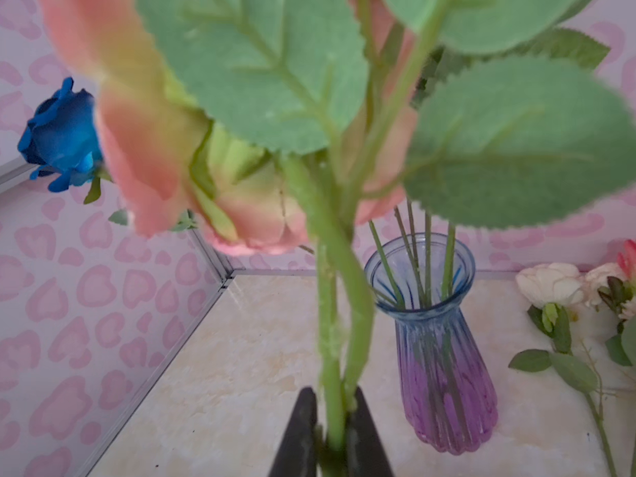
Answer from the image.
Starting from the middle of the photo, should the arm slide right or left to avoid the vase?
Left.

Would cropping away the right half of this picture keep the vase in view?
No.

